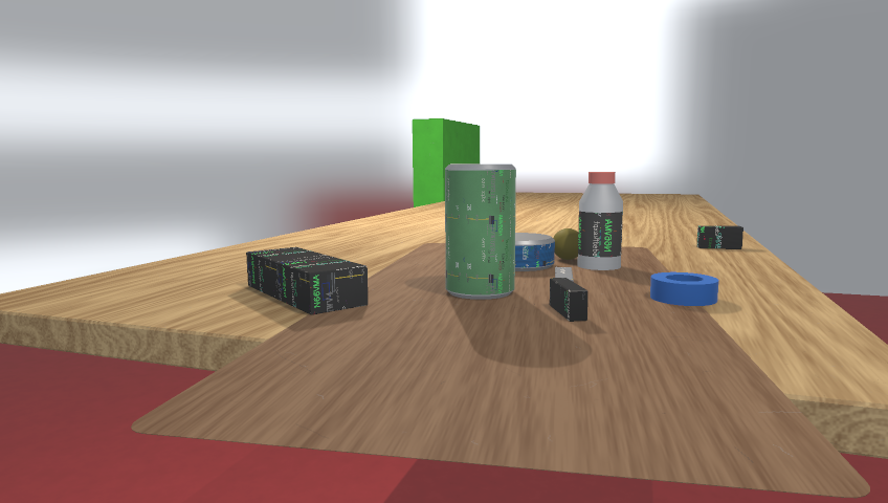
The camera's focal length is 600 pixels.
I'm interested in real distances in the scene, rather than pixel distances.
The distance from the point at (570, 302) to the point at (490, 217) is 0.11 m.
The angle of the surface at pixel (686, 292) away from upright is 0 degrees.
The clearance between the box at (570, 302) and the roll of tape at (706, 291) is 0.08 m.
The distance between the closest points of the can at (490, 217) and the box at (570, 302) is 0.05 m.
